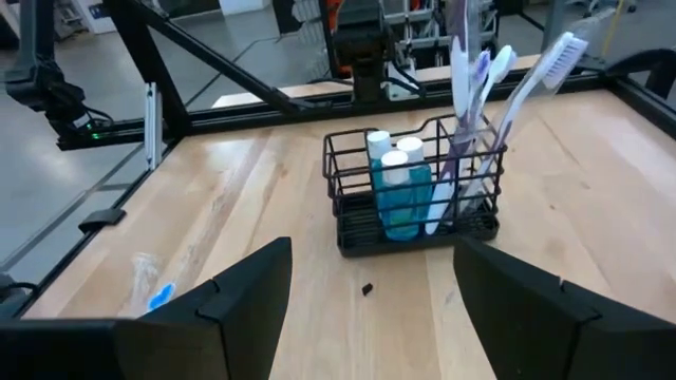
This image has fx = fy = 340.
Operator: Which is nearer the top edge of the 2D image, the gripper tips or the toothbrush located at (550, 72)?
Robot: The toothbrush located at (550, 72).
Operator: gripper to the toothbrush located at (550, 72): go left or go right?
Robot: Right.
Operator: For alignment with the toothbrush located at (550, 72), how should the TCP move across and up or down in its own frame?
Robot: Right: 0.124 meters; up: 0.051 meters.
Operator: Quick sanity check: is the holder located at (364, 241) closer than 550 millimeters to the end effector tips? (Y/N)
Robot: Y.
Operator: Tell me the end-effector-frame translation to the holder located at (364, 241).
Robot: Right: 0.014 meters; down: 0.110 meters; forward: 0.203 meters.
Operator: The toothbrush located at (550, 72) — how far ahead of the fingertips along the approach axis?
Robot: 0.133 meters.
